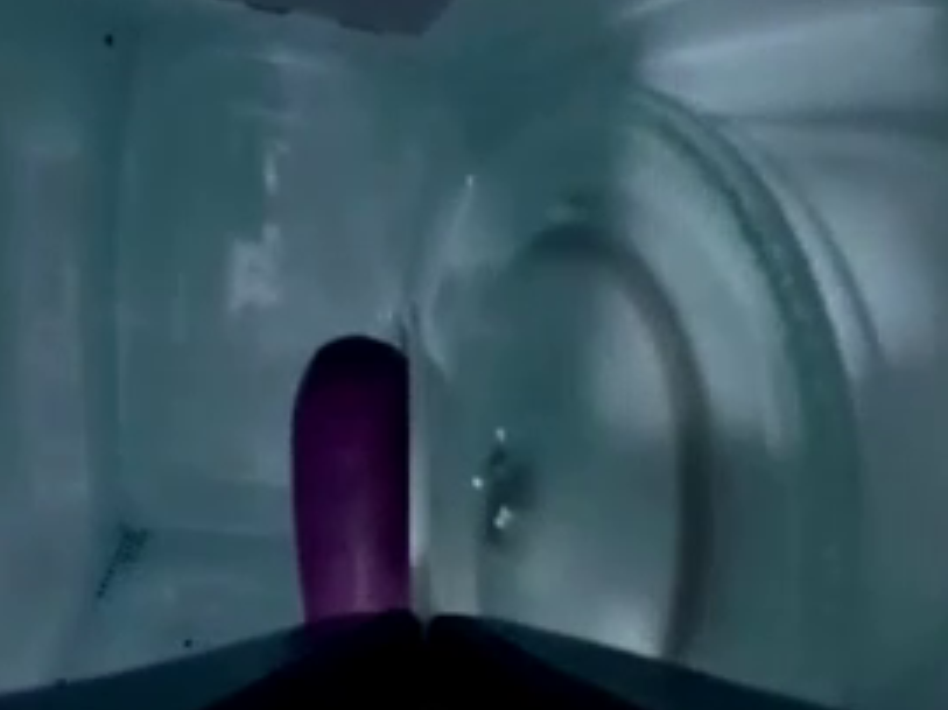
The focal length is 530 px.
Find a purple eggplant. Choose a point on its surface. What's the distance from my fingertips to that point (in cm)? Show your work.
Where the fingertips would meet: pixel (404, 589), depth ~ 10.7 cm
Purple eggplant: pixel (348, 473), depth ~ 14.0 cm
Ahead = object depth - fingertip depth = 14.0 - 10.7 = 3.3 cm
Right of the fingertips ~ -1.7 cm
Down from the fingertips ~ -1.7 cm
Distance = sqrt(ahead**2 + right**2 + down**2) = sqrt(3.3**2 + (-1.7)**2 + (-1.7)**2) = 4.1 cm
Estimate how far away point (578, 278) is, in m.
0.15
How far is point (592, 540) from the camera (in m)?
0.14
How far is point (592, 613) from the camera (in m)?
0.14
